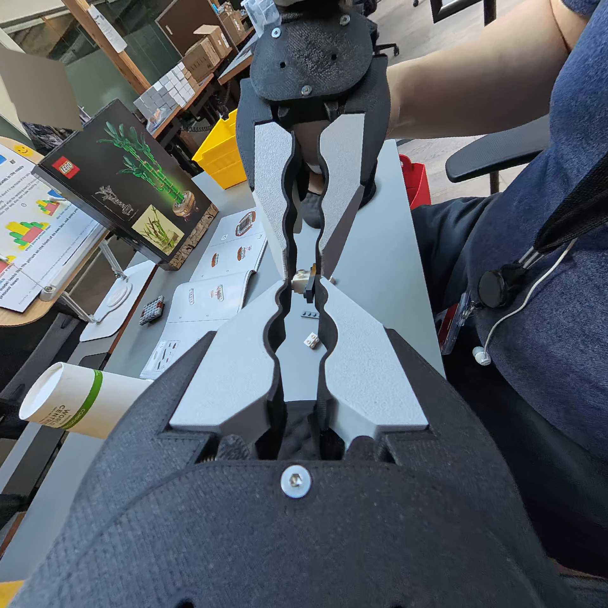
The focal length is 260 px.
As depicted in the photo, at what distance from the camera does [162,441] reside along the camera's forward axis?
61 millimetres

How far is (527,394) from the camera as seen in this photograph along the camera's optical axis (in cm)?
20.9

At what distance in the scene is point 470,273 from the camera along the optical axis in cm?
26.2

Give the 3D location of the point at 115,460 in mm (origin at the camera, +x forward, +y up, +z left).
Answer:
(58, -35, 43)

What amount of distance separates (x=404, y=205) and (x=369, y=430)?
1.182 ft

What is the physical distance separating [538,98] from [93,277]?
428.2cm

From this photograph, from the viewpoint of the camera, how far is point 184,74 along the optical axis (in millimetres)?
2913

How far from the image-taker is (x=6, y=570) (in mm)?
330

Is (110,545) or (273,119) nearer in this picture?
(110,545)

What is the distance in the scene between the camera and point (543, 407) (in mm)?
199

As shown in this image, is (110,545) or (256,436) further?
(256,436)

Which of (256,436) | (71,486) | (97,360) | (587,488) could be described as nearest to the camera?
(256,436)

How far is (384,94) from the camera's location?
14.2cm

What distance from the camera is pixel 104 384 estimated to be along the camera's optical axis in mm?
306

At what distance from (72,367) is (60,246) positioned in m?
0.33

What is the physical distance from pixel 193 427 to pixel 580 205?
0.20 meters

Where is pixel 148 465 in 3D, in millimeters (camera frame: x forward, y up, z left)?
(57, -36, 34)
